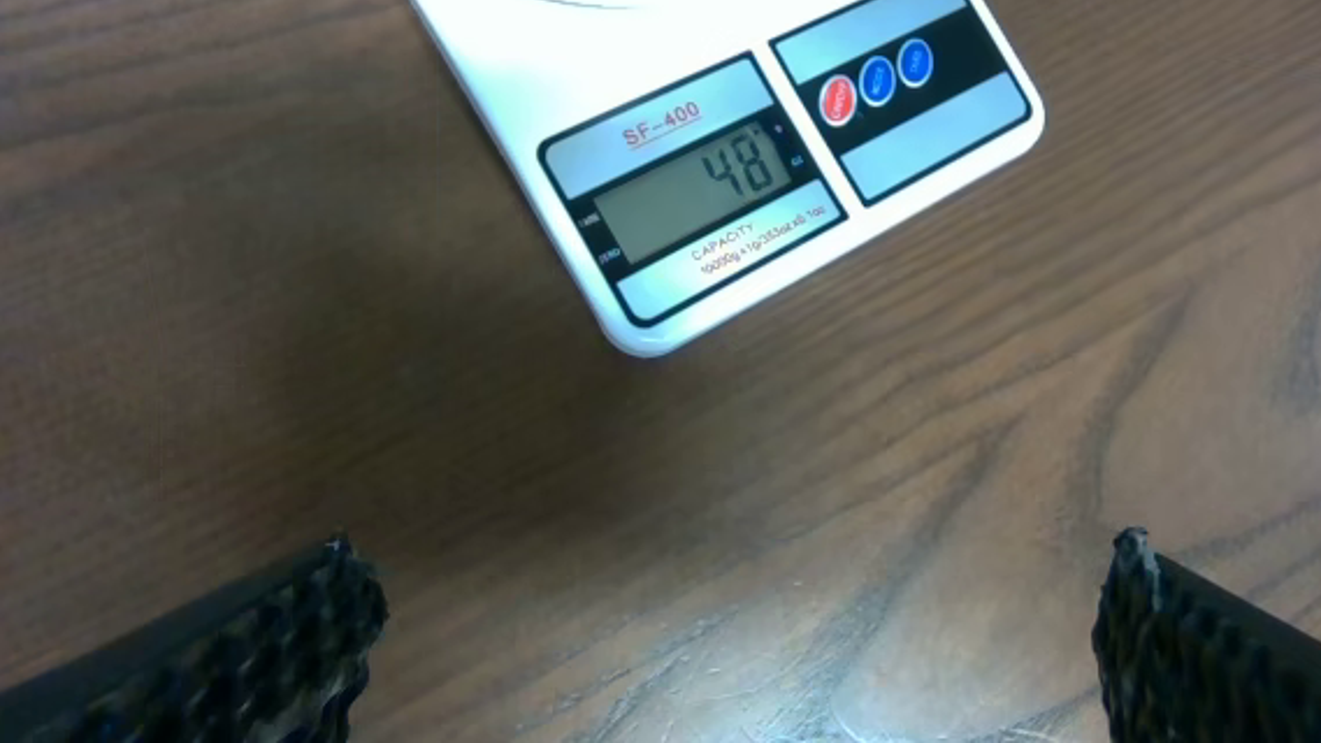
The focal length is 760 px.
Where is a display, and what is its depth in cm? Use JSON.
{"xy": [725, 172], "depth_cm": 20.4}
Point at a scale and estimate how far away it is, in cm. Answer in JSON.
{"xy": [741, 73], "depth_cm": 21.0}
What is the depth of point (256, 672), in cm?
7.5
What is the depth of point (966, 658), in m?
0.196
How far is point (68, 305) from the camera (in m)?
0.183
